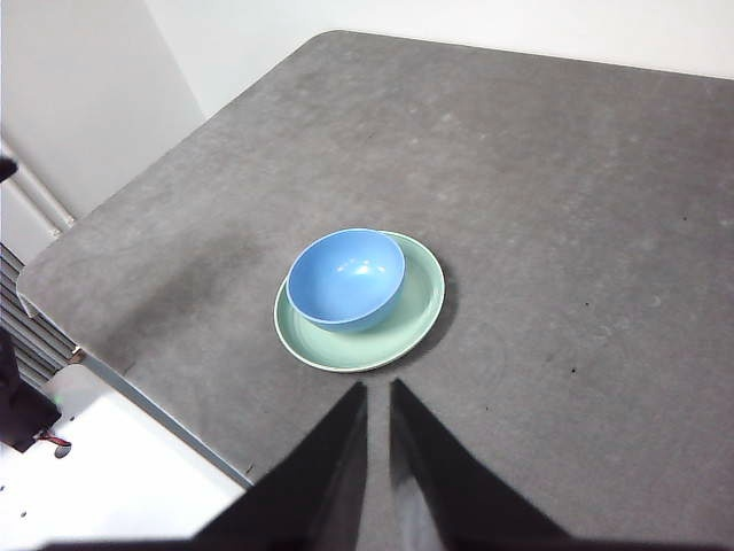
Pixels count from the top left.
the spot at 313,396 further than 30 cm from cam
Yes.
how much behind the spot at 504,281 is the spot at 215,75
How much farther the spot at 215,75 is than the spot at 504,281 from the camera: 88.9 cm.
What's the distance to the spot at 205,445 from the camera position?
The range from the camera to the spot at 205,445 is 53.6 cm.
